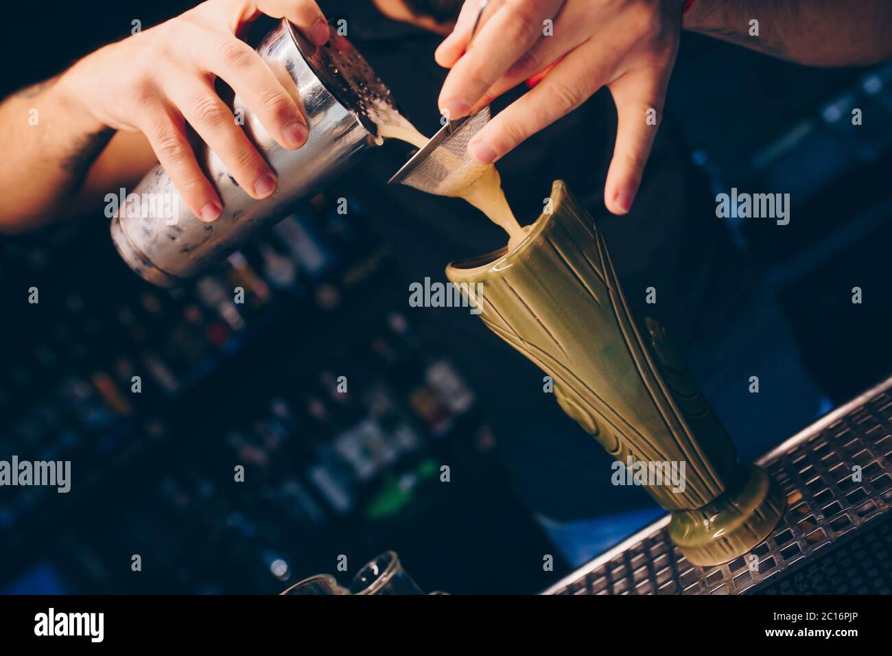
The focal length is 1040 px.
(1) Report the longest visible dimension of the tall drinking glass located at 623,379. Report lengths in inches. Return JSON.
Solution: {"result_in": 7.6}
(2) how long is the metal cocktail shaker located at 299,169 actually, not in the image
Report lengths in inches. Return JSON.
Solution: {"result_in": 6.7}
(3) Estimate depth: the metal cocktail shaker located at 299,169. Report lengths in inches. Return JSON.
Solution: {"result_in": 21.9}
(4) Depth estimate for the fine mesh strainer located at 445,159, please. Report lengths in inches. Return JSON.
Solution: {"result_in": 20.4}
